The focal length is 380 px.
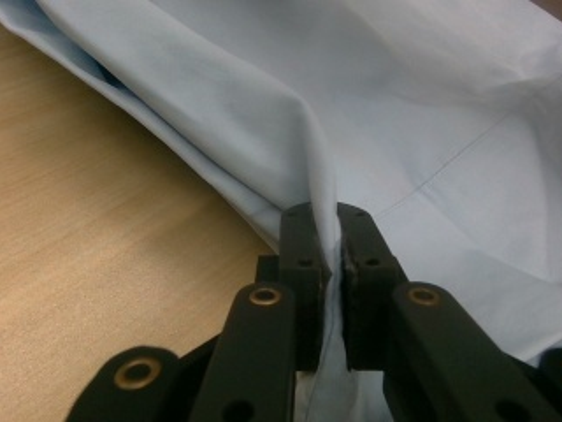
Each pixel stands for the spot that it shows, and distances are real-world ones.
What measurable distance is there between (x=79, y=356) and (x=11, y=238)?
0.138 feet

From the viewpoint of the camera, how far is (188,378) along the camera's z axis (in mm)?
62

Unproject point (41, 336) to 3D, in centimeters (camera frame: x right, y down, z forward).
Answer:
(-6.7, 3.5, 10.7)

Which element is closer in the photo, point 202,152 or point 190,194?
point 202,152

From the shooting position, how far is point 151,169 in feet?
0.467

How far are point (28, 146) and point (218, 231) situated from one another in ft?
0.231

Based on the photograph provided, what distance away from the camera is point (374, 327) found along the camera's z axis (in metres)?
0.078

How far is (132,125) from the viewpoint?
0.148m

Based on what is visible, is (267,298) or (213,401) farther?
(267,298)

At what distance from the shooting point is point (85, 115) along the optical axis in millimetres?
143

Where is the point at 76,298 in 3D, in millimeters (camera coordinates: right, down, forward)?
(-61, 26, 115)

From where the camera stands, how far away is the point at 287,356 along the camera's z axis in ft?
0.185

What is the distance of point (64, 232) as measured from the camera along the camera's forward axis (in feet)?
0.400

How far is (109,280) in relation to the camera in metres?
0.120

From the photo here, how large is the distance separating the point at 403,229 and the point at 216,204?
0.068m

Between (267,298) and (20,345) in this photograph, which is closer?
(267,298)

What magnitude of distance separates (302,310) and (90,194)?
0.296 feet
